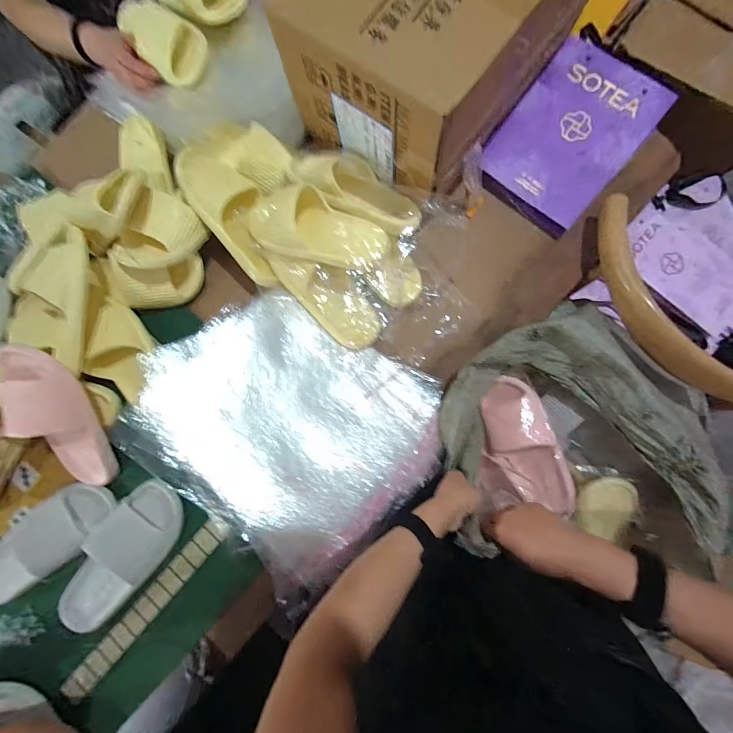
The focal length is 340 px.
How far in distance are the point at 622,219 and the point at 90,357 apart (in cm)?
86.7

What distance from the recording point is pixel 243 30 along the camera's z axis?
600 millimetres

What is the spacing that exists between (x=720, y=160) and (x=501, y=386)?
2.778 ft

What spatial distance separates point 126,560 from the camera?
0.57 meters

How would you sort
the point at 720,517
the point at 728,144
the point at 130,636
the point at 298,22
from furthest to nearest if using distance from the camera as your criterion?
the point at 728,144
the point at 130,636
the point at 720,517
the point at 298,22

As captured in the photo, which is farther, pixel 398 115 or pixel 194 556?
pixel 194 556

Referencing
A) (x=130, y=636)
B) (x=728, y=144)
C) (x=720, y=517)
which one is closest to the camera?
(x=720, y=517)

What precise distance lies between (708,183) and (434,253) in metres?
0.57

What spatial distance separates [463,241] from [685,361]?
384 mm

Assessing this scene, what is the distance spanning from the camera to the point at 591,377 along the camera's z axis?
0.57m

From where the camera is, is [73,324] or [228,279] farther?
[228,279]

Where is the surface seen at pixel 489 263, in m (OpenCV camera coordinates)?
(0.219, -0.183, 0.610)

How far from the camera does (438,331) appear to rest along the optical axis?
1.921 ft

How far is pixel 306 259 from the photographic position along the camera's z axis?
54.0cm

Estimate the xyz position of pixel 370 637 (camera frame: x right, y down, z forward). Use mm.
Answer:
(4, 254, 320)

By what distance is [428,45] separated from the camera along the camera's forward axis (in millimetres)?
397

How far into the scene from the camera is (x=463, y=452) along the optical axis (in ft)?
1.82

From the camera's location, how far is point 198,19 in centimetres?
58.4

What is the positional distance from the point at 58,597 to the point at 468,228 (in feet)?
3.06

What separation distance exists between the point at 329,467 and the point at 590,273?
0.56m

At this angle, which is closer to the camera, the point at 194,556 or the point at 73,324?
the point at 73,324

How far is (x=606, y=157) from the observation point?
22.31 inches

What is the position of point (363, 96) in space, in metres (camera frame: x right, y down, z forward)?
(-0.004, -0.347, 0.440)
